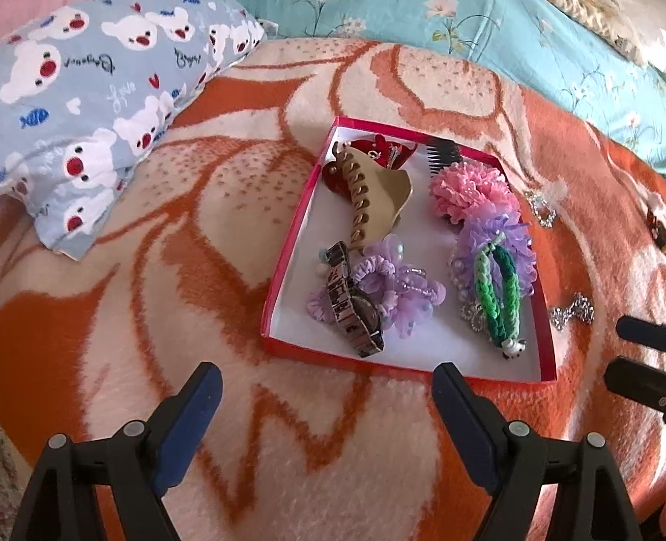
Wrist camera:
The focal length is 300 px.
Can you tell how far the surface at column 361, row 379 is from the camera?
about 18.1 centimetres
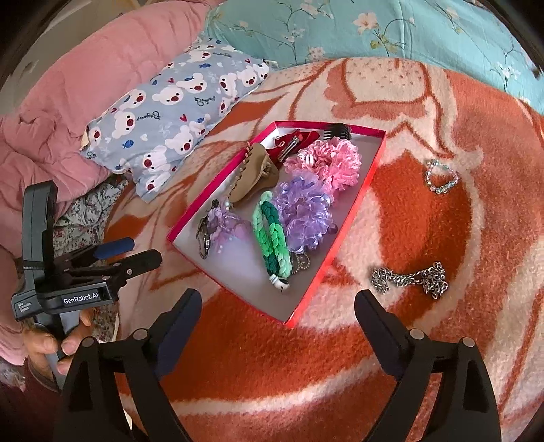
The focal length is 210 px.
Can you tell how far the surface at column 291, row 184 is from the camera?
about 20.6 centimetres
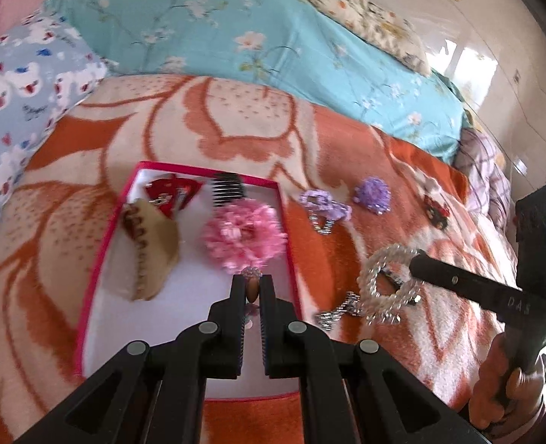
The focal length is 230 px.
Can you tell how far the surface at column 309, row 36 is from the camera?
about 41.4 centimetres
